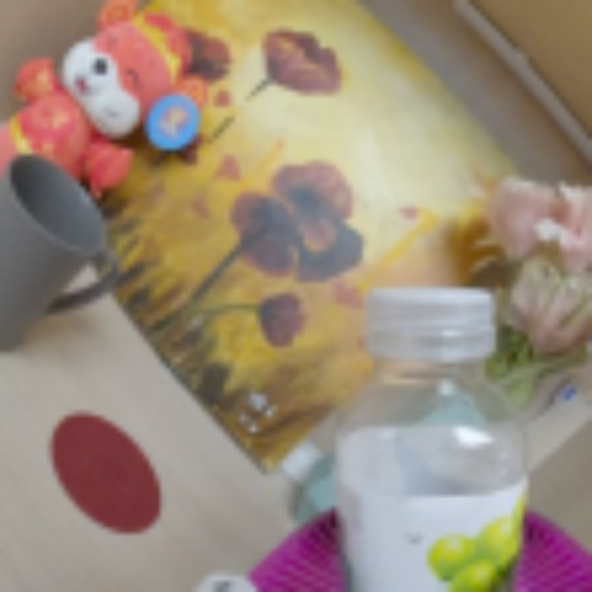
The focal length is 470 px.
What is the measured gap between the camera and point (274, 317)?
0.436m

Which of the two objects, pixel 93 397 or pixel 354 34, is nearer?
pixel 93 397

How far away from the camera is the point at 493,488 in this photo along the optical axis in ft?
0.315

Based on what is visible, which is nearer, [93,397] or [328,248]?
[93,397]

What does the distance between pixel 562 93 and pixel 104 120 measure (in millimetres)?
471

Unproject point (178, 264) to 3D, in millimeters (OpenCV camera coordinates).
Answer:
(-115, -31, 442)

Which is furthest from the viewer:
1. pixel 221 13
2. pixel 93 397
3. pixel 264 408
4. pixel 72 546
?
pixel 221 13

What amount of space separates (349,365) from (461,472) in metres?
0.337

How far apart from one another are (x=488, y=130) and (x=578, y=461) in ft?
1.302

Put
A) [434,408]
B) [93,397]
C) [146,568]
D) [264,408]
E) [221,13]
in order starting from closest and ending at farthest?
[434,408], [146,568], [93,397], [264,408], [221,13]

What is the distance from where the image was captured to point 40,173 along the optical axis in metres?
0.269

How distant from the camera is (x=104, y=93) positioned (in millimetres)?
354

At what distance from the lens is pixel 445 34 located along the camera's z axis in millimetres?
480

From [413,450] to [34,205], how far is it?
29.8cm

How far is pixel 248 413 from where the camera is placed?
433 millimetres

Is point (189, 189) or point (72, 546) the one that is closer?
point (72, 546)

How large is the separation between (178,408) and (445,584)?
35.0 centimetres

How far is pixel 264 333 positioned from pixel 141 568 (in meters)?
0.247

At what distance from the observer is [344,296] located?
1.429 feet

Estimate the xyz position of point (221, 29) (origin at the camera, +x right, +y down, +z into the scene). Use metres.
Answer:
(-0.103, -0.297, 0.462)

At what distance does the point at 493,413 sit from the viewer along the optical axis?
4.08 inches

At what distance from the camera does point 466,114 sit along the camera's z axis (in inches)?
17.64

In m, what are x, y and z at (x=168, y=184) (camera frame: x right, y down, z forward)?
(-0.132, -0.111, 0.448)
